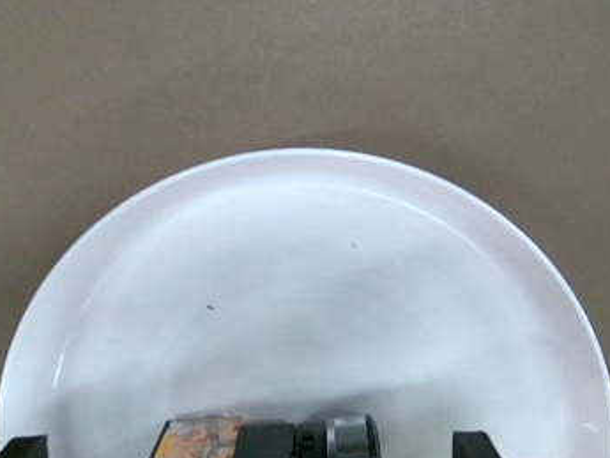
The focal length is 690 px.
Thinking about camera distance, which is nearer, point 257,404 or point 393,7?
point 393,7

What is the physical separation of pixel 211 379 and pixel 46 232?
0.228 ft

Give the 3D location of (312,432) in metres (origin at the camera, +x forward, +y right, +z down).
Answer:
(0.211, 0.002, 0.062)

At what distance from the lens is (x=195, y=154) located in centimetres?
20.9

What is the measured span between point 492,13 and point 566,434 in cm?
13.1

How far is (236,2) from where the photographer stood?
20.1 centimetres

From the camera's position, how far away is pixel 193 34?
20.3cm

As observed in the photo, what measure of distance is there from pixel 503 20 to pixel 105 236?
5.25 inches

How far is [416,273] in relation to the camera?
21.2 cm

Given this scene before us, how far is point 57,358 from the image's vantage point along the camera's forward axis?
211mm

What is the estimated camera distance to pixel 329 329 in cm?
21.7

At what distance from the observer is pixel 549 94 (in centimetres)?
20.6

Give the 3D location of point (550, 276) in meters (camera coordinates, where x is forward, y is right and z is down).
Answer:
(0.198, 0.071, 0.014)

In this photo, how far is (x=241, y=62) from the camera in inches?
8.03

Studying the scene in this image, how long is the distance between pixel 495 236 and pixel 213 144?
0.291ft

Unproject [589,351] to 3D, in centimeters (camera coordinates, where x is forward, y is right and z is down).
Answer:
(20.3, 8.3, 3.6)

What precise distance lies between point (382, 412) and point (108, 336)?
3.54 inches

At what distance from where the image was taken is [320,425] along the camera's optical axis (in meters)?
0.22

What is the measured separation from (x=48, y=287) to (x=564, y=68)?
0.543 feet
